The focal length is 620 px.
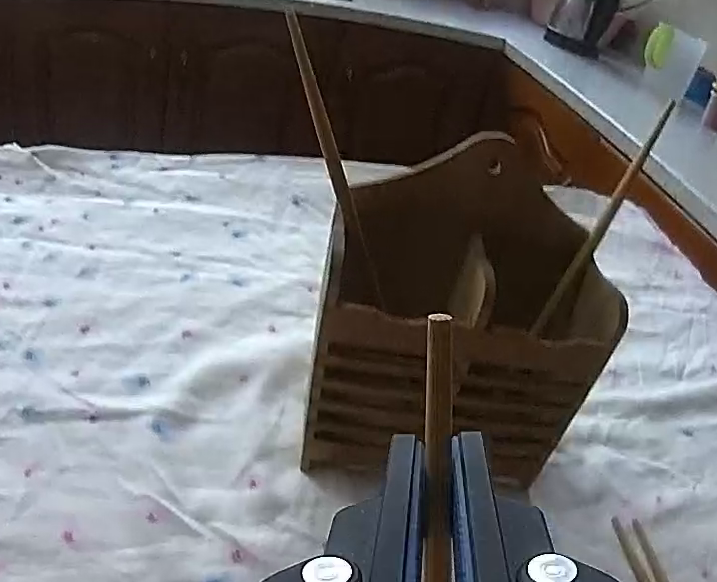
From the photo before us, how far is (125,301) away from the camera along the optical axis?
0.417 meters

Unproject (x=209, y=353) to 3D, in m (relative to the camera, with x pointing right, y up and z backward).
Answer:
(-0.098, -0.040, -0.392)

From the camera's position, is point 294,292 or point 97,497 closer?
point 97,497

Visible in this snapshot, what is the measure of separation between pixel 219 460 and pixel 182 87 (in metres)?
1.081

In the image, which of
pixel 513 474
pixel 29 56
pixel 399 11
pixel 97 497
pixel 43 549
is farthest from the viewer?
pixel 399 11

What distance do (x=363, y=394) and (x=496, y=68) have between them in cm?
118.5

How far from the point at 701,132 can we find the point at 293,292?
37.90 inches

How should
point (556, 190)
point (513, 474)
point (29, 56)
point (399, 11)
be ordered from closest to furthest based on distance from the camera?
point (513, 474) → point (556, 190) → point (29, 56) → point (399, 11)

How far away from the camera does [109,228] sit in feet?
1.577

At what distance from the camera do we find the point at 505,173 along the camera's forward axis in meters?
0.304

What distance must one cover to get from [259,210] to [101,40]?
2.817 feet

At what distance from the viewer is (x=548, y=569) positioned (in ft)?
0.249

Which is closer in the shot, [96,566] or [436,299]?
[96,566]

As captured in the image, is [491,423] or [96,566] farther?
[491,423]

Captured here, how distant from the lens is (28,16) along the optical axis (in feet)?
3.424

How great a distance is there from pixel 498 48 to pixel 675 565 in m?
1.208

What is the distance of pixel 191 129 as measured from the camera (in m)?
1.288

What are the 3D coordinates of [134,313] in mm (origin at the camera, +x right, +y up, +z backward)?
(-157, -16, -409)

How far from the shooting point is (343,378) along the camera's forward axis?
0.298 meters

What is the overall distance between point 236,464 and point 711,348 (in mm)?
442

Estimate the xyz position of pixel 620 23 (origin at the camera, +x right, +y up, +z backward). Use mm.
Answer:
(743, 789, -1555)

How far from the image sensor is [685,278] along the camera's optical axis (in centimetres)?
60.9

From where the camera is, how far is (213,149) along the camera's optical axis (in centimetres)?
133.2
